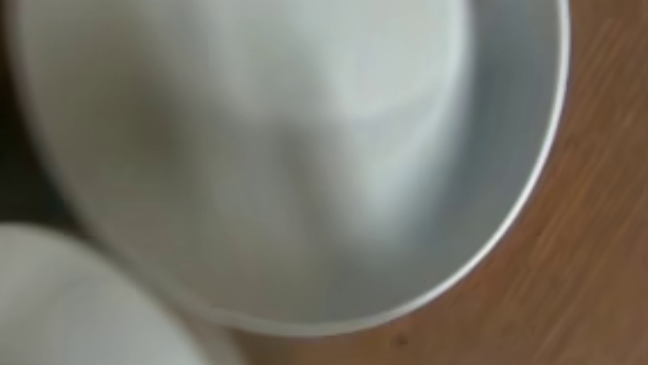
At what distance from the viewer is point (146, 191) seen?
0.969ft

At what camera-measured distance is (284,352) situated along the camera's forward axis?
1.064ft

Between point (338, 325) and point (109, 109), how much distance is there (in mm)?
126

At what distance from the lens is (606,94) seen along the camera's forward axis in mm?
241

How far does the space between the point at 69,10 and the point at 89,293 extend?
5.71 inches

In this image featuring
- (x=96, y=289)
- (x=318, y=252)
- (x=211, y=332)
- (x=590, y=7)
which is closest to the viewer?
(x=590, y=7)

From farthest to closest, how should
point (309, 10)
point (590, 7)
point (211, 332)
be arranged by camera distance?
point (211, 332) → point (309, 10) → point (590, 7)

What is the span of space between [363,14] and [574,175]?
9.5 cm

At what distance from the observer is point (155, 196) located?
297 mm

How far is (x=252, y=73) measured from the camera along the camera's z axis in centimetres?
29.3

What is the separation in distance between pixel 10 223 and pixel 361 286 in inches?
7.91

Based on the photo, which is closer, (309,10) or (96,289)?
(309,10)

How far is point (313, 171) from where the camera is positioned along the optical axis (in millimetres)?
294

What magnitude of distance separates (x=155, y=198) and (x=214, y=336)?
7.7 centimetres

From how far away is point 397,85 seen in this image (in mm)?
269

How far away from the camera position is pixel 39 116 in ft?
0.92

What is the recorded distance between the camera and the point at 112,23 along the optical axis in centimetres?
29.5

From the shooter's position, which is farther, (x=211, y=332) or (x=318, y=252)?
(x=211, y=332)

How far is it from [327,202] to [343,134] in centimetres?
2.9

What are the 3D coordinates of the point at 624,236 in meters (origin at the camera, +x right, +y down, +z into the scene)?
(0.104, 0.019, 0.252)

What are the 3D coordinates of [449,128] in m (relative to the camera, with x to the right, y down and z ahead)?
(0.046, -0.020, 0.264)

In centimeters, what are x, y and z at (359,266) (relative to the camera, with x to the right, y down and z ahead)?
(1.4, 3.1, 28.3)
